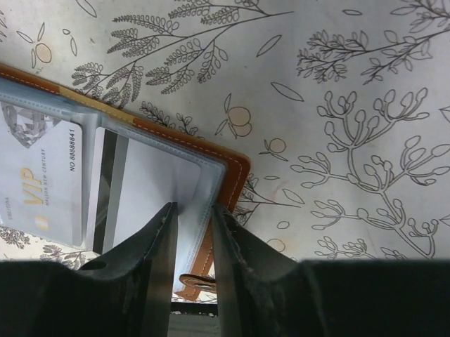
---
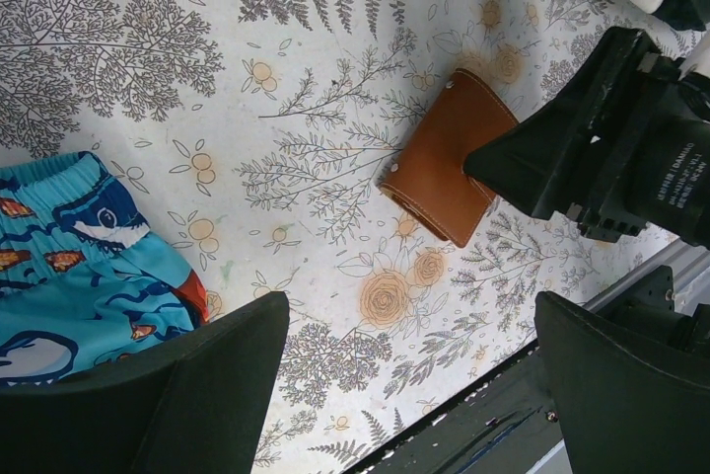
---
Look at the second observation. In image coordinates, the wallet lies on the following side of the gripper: right.
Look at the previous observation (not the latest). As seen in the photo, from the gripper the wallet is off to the left.
